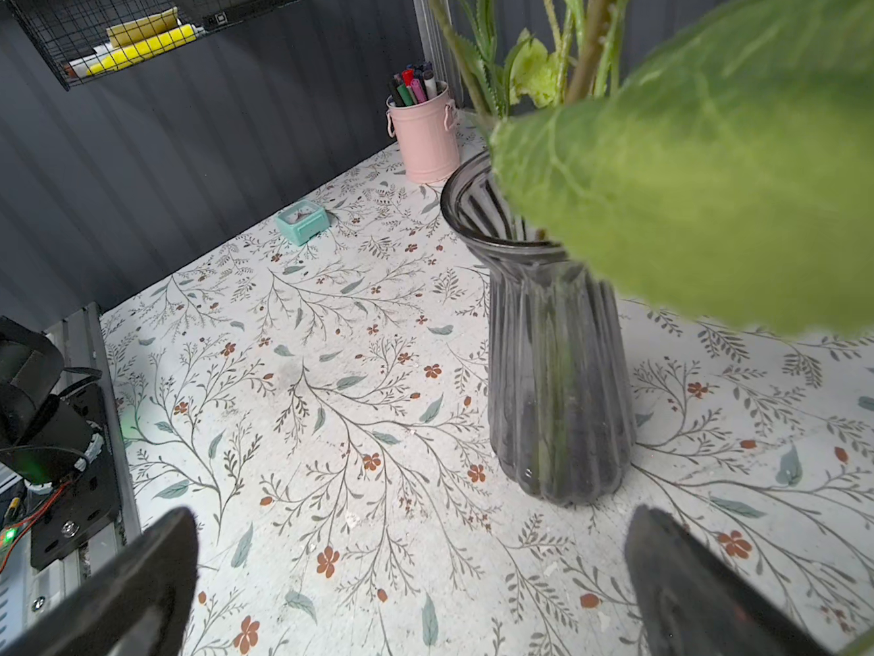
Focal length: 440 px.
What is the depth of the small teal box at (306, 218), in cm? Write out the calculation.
Physical span: about 7.1 cm
Endpoints: (282, 234), (323, 207)
Apparent span = sqrt((323 - 282)^2 + (234 - 207)^2) = 49 px
Distance from the camera = focal length * physical span / apparent span = 440 * 7.1 / 49 = 63.8 cm
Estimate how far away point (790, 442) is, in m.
0.303
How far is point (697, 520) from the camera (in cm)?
28.3
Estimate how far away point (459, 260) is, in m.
0.541
